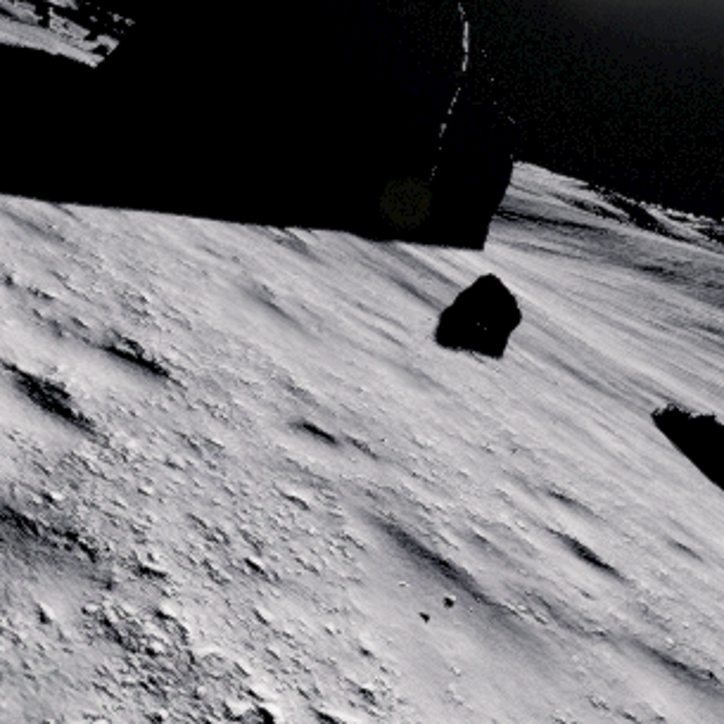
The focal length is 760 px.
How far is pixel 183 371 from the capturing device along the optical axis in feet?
17.3

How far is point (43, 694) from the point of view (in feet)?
7.75

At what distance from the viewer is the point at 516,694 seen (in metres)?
3.80

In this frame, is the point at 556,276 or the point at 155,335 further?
the point at 556,276

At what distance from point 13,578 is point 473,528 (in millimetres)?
3381

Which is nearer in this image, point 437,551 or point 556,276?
point 437,551

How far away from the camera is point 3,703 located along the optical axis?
7.40 feet

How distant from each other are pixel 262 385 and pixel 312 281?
15.2 ft

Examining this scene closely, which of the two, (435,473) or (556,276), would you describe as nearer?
(435,473)

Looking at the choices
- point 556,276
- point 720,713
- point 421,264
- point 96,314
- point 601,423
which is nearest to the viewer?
point 720,713

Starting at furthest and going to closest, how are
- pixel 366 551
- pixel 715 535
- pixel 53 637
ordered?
pixel 715 535 > pixel 366 551 > pixel 53 637

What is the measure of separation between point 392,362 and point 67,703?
6.28 m

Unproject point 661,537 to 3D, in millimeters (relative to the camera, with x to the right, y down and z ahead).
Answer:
(2829, 1652, 7530)

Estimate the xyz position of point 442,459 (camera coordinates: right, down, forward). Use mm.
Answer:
(651, 788, 6379)

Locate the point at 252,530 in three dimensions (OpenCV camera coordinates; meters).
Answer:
(-0.56, 0.85, 3.89)

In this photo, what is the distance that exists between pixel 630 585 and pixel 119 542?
4.18 meters

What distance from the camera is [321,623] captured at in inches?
137

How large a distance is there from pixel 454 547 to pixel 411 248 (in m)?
16.0

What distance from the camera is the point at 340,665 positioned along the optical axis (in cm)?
328

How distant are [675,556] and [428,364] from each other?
3.34m

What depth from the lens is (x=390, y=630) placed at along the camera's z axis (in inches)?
147

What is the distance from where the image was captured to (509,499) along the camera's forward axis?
6.31 metres

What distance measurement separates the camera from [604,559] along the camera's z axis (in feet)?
20.3
